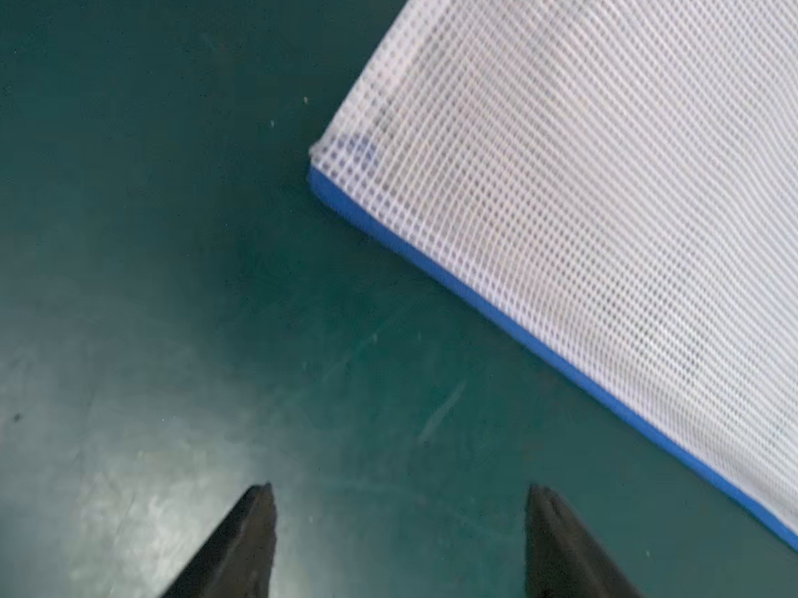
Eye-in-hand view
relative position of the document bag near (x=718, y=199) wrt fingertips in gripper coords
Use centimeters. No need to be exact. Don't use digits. Right: twelve centimetres, up: three centimetres and forward: ten centimetres
